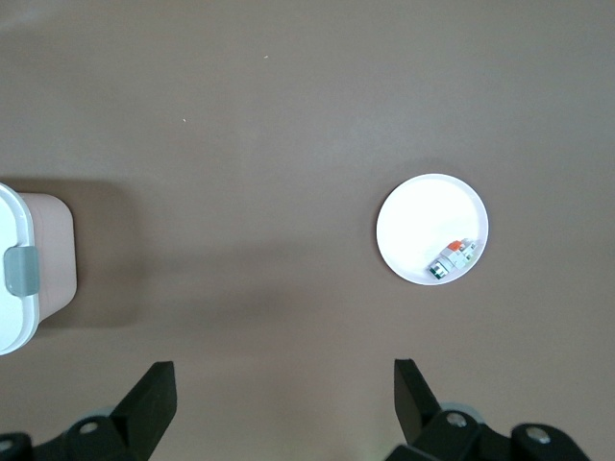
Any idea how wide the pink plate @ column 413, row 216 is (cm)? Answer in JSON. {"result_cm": 18.7}
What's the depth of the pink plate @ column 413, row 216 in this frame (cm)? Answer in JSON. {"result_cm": 62.0}
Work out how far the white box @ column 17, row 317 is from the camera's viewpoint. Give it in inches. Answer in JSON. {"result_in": 19.0}
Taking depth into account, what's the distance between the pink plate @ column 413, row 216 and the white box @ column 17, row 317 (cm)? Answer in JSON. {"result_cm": 59.0}
